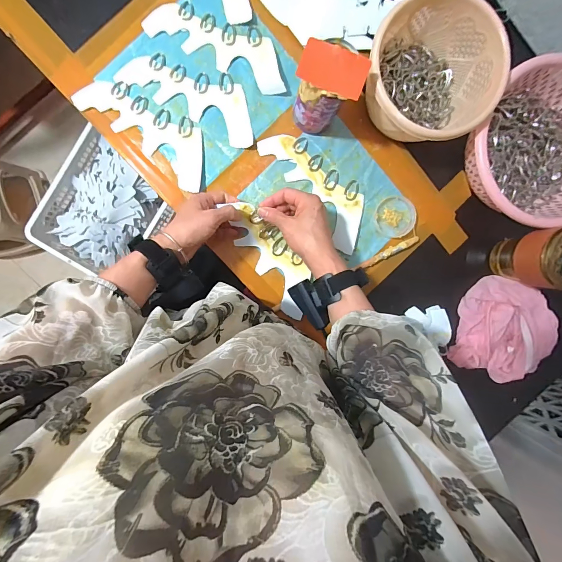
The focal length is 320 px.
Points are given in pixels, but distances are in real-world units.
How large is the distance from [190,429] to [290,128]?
1.500 ft

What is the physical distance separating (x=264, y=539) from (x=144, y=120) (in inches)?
20.50

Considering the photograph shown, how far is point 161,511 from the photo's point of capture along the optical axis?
0.447ft

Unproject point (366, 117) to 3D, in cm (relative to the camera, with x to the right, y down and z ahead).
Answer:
(12.9, -24.9, 49.7)

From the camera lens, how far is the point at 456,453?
289 millimetres

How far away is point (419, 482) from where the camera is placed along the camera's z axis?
0.760ft

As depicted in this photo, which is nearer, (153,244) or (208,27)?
(153,244)

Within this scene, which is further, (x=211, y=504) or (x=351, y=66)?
(x=351, y=66)

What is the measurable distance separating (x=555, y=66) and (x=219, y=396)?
24.16 inches

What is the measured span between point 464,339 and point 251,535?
0.50m

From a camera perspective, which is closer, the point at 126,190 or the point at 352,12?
the point at 352,12

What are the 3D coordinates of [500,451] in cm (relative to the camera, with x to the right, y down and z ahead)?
(45.7, 35.9, 68.4)

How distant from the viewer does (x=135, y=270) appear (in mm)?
343

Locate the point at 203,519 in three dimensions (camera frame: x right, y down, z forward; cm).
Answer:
(-3.8, 11.5, 14.7)

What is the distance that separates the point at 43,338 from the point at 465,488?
0.36 meters

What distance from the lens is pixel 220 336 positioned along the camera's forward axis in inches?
11.99

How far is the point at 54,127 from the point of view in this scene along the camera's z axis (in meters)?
1.06

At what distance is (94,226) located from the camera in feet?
3.12

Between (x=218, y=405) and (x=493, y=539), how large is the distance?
0.20 meters

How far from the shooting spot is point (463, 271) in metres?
0.54

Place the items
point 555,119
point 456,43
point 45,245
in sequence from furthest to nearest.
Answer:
1. point 45,245
2. point 555,119
3. point 456,43

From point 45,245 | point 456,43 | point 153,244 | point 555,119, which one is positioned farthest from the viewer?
point 45,245

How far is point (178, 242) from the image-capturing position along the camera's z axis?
376mm
